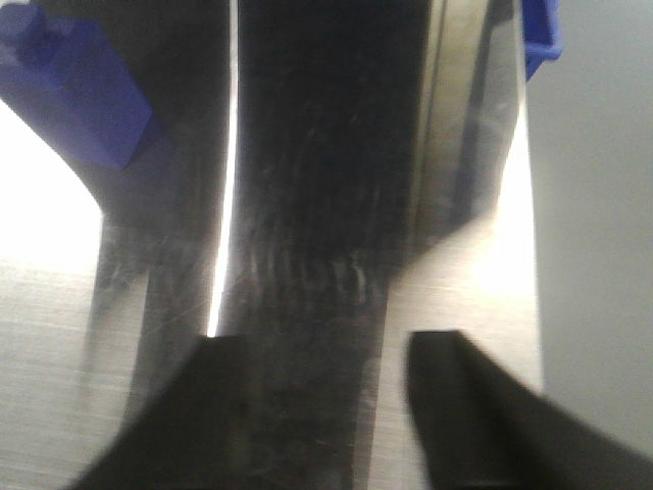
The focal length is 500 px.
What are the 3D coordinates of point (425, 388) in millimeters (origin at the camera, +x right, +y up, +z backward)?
(18, -29, -91)

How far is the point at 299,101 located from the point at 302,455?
201mm

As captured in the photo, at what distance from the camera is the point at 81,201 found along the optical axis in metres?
0.290

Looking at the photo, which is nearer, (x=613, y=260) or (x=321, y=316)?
(x=321, y=316)

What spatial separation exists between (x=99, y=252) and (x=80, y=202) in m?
0.037

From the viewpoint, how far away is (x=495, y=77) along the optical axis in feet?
1.016

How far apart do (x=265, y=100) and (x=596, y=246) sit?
3.272 ft

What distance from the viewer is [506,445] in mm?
72

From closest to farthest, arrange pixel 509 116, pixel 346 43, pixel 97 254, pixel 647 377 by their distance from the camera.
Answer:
1. pixel 97 254
2. pixel 509 116
3. pixel 346 43
4. pixel 647 377

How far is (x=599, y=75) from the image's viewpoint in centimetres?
122.9

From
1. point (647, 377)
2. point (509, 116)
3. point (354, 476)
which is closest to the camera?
point (354, 476)

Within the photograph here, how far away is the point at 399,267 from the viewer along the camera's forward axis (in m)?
0.258

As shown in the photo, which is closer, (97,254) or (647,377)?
(97,254)

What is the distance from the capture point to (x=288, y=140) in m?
0.302

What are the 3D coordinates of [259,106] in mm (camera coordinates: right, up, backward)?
(-41, 75, -315)

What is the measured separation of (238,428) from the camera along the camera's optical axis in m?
0.086

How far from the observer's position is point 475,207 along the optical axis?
270mm

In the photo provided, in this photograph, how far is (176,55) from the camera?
341mm

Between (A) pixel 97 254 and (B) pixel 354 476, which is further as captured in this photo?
(A) pixel 97 254

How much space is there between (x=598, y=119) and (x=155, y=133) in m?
1.185

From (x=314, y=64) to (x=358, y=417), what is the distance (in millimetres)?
217

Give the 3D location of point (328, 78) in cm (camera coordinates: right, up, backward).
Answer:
(0.2, 9.5, -32.2)

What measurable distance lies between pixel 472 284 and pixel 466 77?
0.445ft
